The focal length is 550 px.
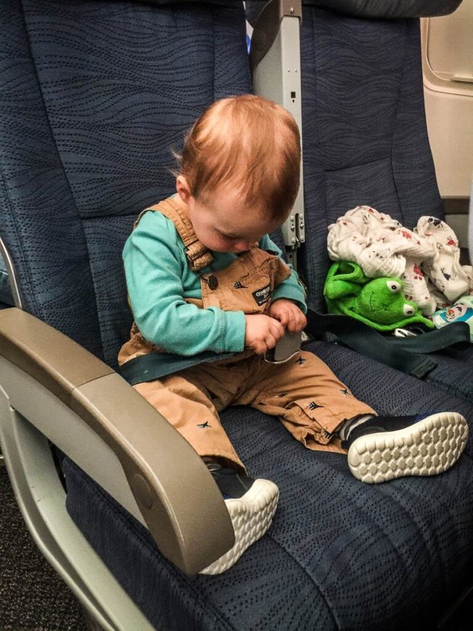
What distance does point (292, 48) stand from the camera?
4.15 feet

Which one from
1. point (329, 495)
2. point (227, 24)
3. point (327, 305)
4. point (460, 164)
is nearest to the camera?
point (329, 495)

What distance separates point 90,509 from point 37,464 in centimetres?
13

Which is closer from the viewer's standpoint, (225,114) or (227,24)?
(225,114)

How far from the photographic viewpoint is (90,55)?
1005 millimetres

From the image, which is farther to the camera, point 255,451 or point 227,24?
point 227,24

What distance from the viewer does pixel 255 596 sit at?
65 cm

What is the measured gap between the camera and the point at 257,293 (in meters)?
1.04

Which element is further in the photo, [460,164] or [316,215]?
[460,164]

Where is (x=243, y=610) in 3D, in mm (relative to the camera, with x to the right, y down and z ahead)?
(8, 343, 637)

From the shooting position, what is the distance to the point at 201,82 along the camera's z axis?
117 centimetres

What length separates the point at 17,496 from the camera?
935 millimetres

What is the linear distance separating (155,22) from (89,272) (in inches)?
20.4

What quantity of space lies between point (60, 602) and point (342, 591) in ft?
2.61

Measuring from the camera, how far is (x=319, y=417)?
97 cm

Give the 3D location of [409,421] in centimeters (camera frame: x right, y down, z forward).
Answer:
(29, 18, 90)

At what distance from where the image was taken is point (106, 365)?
0.70 m

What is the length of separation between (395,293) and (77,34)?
87cm

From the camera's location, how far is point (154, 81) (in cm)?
109

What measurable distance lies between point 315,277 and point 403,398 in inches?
18.2

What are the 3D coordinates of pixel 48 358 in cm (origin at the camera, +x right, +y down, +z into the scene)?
(-24, 6, 70)

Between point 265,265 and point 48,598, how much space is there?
2.89 ft

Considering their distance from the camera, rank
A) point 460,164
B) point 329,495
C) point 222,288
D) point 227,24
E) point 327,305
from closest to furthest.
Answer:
point 329,495, point 222,288, point 227,24, point 327,305, point 460,164
